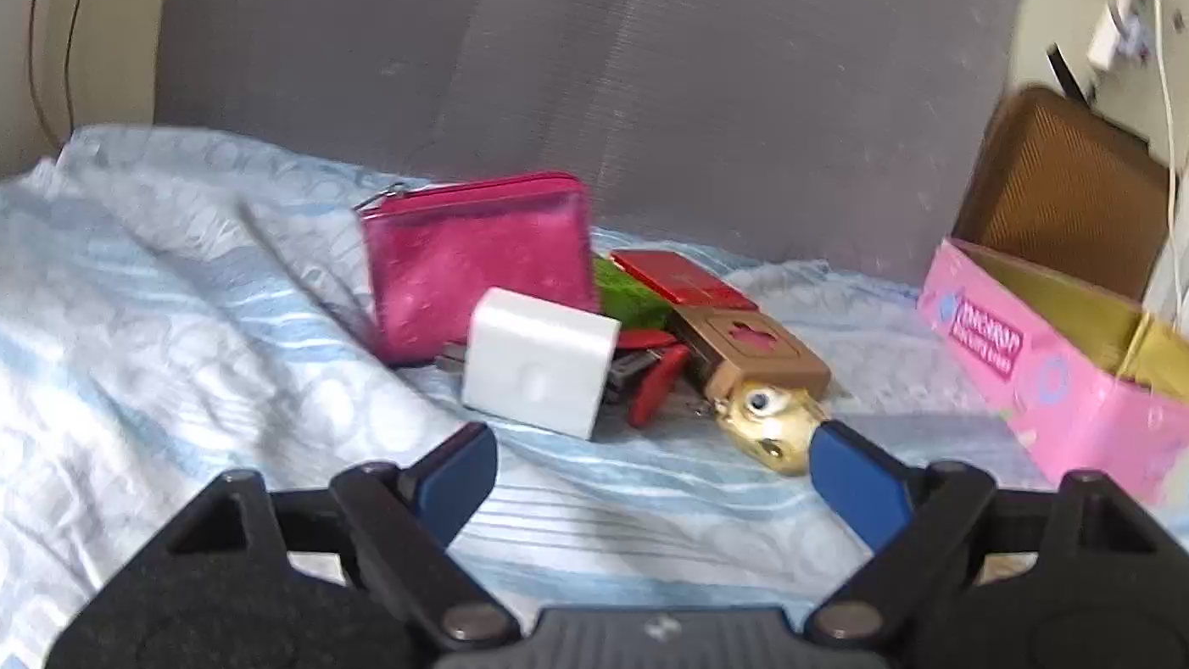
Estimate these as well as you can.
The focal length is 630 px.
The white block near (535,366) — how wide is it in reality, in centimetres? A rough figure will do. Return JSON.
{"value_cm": 5}
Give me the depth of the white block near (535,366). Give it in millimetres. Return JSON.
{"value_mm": 218}
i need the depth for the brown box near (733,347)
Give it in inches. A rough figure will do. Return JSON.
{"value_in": 11}
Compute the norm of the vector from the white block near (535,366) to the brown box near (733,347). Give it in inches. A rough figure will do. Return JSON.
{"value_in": 4}
